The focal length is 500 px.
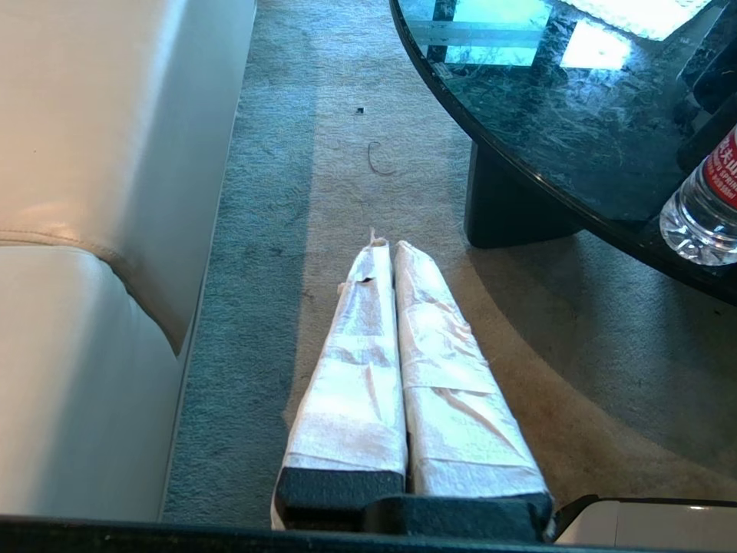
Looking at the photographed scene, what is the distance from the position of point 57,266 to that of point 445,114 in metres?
0.91

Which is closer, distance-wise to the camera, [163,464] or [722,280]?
[722,280]

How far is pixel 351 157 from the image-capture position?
1.04 metres

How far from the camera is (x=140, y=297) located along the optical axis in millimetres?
471

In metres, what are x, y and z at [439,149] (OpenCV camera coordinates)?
(0.146, -0.265, 1.056)

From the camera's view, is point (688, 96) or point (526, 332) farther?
point (526, 332)

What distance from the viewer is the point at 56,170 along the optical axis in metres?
0.42

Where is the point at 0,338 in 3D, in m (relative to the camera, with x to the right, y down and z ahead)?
(-0.265, 0.044, 0.341)

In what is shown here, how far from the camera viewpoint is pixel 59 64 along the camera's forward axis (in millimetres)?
480

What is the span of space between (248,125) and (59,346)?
82.7 centimetres

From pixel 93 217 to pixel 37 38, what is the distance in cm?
23.8

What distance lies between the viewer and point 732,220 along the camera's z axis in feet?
1.11

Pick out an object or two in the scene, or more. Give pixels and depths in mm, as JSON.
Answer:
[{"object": "cream sofa", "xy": [44, 193], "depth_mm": 413}]

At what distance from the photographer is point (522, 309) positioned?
86.9 centimetres

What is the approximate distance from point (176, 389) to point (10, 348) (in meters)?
0.25

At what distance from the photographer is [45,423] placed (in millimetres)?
319

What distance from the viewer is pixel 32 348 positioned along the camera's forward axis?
34.1cm

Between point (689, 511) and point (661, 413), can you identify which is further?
point (661, 413)
